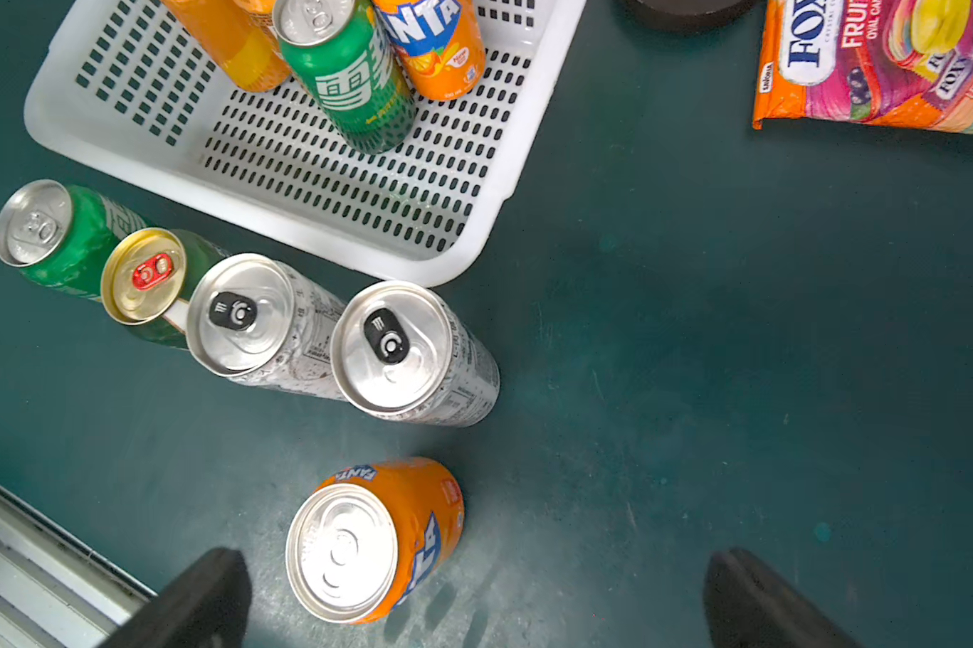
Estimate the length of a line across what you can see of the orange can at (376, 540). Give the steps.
Physical size: about 6.3 cm
Endpoints: (323, 484), (419, 585)
Size in the image = sqrt((419 - 323)^2 + (585 - 484)^2) = 139 px
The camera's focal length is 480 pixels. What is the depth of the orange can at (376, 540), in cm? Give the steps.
Depth = focal length * physical size / size in the image = 480 * 6.3 / 139 = 21.8 cm
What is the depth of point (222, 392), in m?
0.376
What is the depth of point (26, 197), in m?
0.299
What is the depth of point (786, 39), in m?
0.341
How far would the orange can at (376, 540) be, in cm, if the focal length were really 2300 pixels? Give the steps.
Depth = focal length * physical size / size in the image = 2300 * 6.3 / 139 = 104.2 cm
